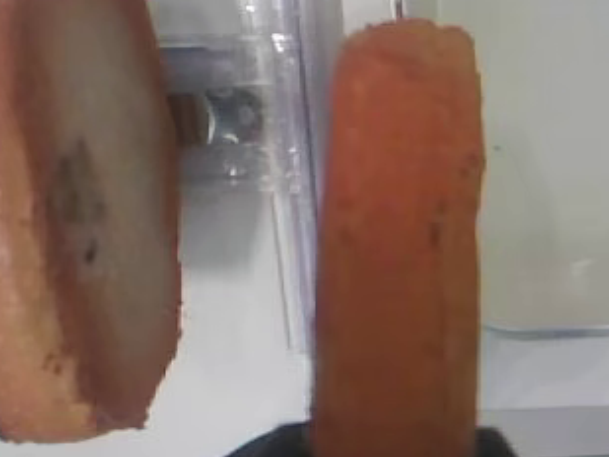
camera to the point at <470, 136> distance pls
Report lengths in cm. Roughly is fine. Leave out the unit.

10

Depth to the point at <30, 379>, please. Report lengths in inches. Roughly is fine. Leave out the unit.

6

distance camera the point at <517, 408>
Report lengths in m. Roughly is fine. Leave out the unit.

0.26

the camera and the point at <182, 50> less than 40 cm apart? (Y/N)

Y

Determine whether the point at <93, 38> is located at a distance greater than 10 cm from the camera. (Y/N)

Y

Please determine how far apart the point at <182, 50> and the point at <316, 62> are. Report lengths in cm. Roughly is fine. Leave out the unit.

3

